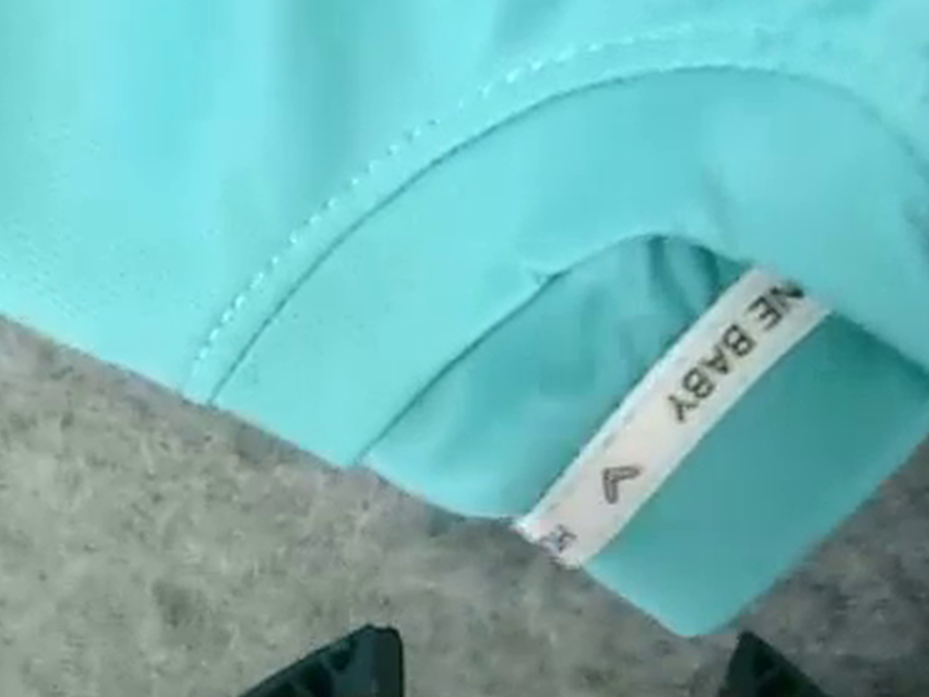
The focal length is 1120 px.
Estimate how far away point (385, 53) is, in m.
0.136
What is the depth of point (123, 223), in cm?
14.6
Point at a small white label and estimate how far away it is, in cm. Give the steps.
Position in the image: (670, 418)
Opposite edges: (637, 386), (698, 445)
Size in the image = √((698 − 637)² + (445 − 386)²) = 85 px
Actual size ≈ 1.1 cm
Distance = focal length × actual size / size in the image = 1120 × 1.1 / 85 = 14.5 cm
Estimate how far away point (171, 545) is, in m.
0.177
